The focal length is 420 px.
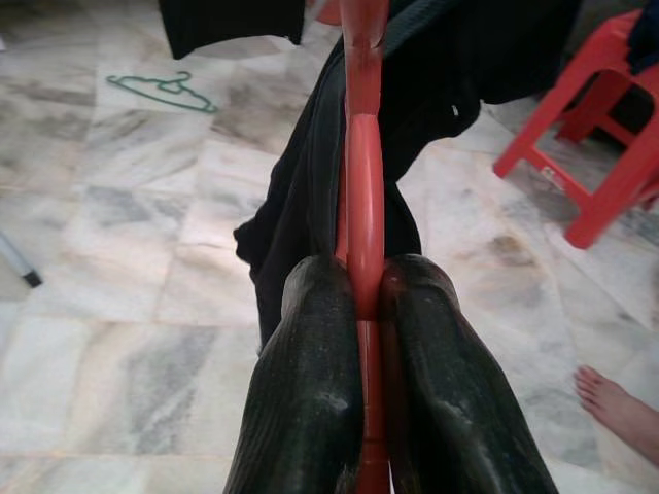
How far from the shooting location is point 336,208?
0.122 m

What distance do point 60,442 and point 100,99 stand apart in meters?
0.944

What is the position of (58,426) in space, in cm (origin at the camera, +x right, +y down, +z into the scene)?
(-48.4, 31.6, 72.7)

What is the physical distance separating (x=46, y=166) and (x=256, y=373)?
1.244 metres

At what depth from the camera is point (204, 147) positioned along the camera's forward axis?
1.143 metres

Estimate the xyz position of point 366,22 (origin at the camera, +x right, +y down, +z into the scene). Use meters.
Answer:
(0.007, -0.049, 0.092)

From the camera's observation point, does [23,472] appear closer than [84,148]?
Yes

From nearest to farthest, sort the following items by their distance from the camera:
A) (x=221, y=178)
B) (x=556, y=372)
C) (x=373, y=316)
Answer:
1. (x=373, y=316)
2. (x=556, y=372)
3. (x=221, y=178)

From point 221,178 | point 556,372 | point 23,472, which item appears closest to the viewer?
point 23,472

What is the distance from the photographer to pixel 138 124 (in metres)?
1.174

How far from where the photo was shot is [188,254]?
0.943m

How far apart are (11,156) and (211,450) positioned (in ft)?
2.981

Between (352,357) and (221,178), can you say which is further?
(221,178)

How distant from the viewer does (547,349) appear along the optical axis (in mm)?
904

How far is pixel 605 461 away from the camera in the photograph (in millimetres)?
797

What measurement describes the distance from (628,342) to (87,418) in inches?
44.28

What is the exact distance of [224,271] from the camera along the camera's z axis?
930 mm

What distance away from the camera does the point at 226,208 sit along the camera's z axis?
3.371 ft

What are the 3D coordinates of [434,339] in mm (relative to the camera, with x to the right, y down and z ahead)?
(15, 14, 62)

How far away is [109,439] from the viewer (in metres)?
0.722

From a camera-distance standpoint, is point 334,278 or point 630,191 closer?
point 334,278

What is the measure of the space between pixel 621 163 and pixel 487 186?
319 millimetres

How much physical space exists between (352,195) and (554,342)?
97.1 cm
